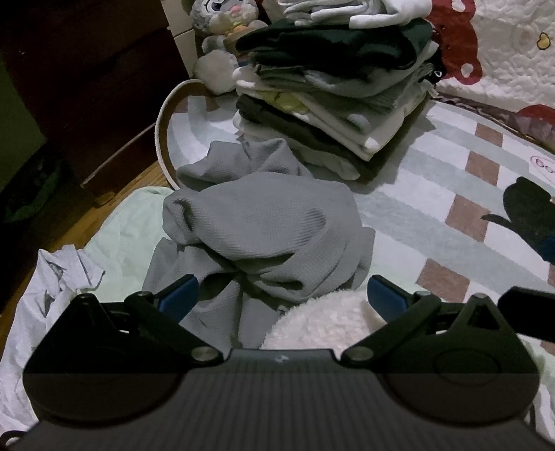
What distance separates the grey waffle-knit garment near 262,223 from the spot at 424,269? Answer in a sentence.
The direct distance between the grey waffle-knit garment near 262,223 and the spot at 424,269 works out to 8.6 inches.

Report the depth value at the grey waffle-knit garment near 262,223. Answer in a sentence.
The z-distance from the camera to the grey waffle-knit garment near 262,223 is 9.2 inches.

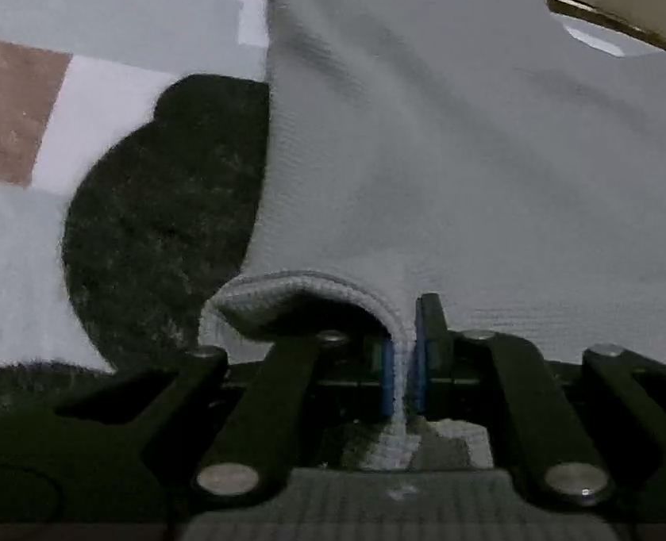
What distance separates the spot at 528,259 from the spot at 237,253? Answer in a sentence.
The direct distance between the spot at 528,259 and the spot at 237,253 works out to 4.8 inches.

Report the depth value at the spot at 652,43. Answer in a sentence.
The z-distance from the camera to the spot at 652,43 is 17.4 inches.

